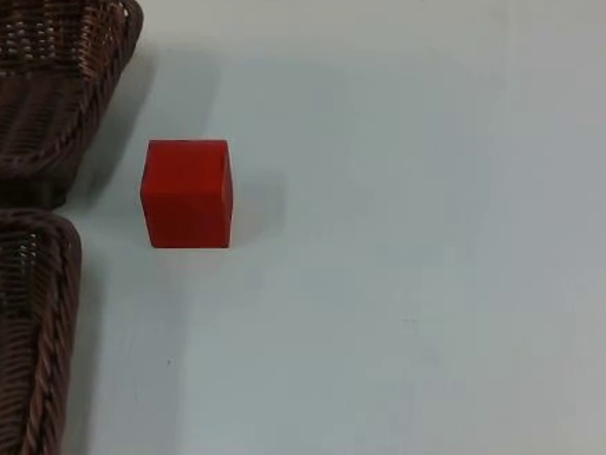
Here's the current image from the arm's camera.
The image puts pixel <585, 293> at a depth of 0.50 m.
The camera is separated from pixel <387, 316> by 0.49 m.
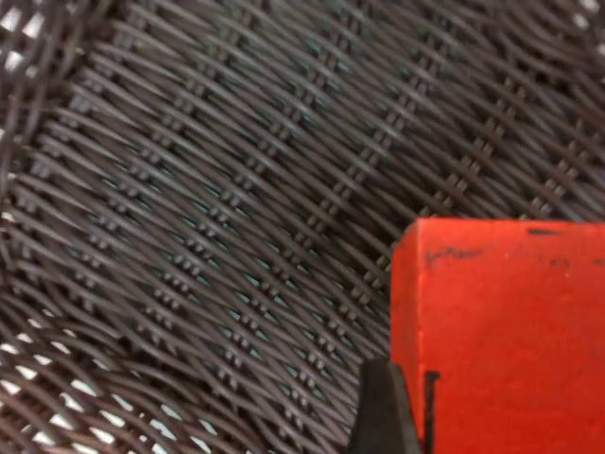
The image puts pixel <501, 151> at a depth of 0.15 m.
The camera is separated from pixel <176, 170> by 0.16 m.
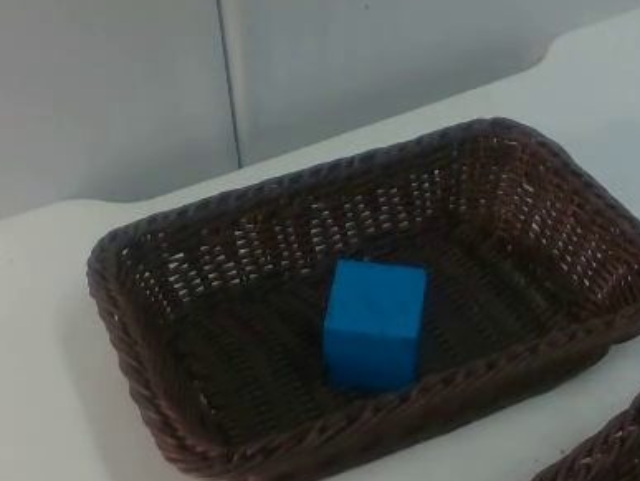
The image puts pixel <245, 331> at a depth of 0.59 m.
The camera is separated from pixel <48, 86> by 0.66 m.
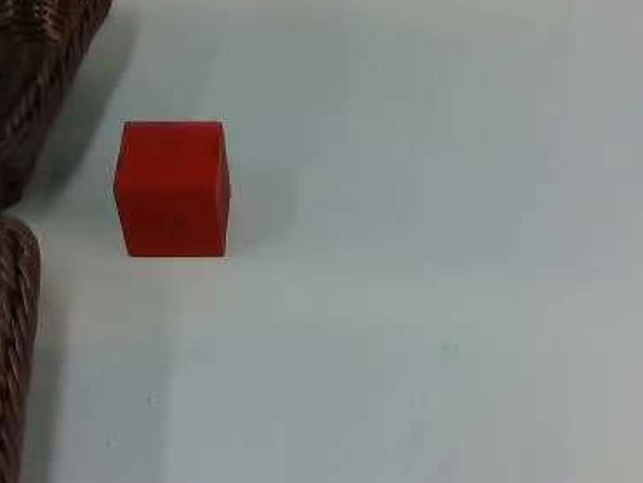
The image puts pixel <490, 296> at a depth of 0.51 m.
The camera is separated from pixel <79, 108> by 0.61 m.
